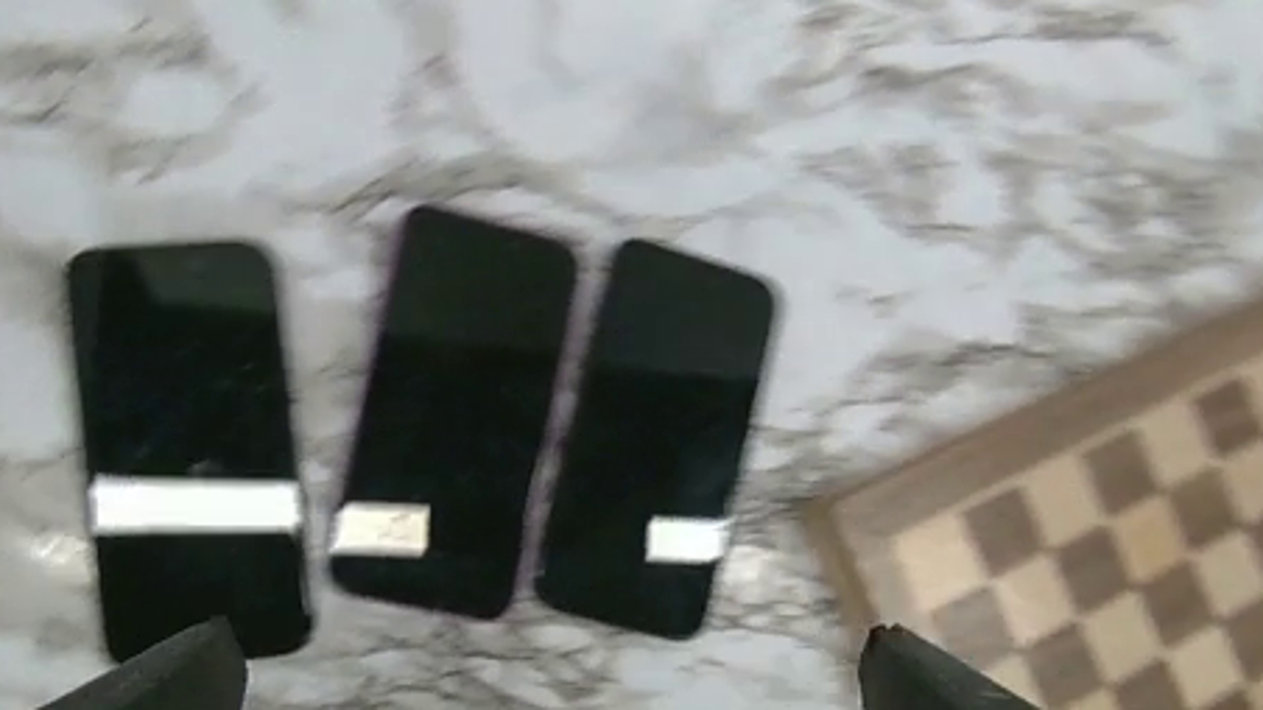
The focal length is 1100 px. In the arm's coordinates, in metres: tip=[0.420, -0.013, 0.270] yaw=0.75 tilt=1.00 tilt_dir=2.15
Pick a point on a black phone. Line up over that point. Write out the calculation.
Black phone: pixel (431, 518)
Spot straight below the gripper: (396, 637)
Offset right in the picture ≈ 0.011 m
Offset up in the picture ≈ 0.043 m
Picture right, in the arm's axes = (cos(yaw), sin(yaw)) = (cos(0.75), sin(0.75)) = (0.732, 0.682)
Picture up, in the arm's axes = (-sin(yaw), cos(yaw)) = (-0.682, 0.732)
Move = offset right × picture right + offset up × picture up = 0.011 × (0.732, 0.682) + 0.043 × (-0.682, 0.732) = (-0.021, 0.039) m
New position = tip + move = (0.420, -0.013) + (-0.021, 0.039) = (0.399, 0.026) m
Length of the move = √((-0.021)² + 0.039²) = 0.044 m
Lined up already (within 0.02 m)? 0.044 ≥ 0.02, so no
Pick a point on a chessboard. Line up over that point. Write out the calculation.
Chessboard: pixel (1200, 552)
Spot straight below the gripper: (396, 637)
Offset right in the picture ≈ 0.328 m
Offset up in the picture ≈ 0.034 m
Picture right, in the arm's axes = (cos(yaw), sin(yaw)) = (cos(0.75), sin(0.75)) = (0.732, 0.682)
Picture up, in the arm's axes = (-sin(yaw), cos(yaw)) = (-0.682, 0.732)
Move = offset right × picture right + offset up × picture up = 0.328 × (0.732, 0.682) + 0.034 × (-0.682, 0.732) = (0.217, 0.249) m
New position = tip + move = (0.420, -0.013) + (0.217, 0.249) = (0.637, 0.236) m
Length of the move = √(0.217² + 0.249²) = 0.330 m
Lined up already (within 0.02 m)? 0.330 ≥ 0.02, so no
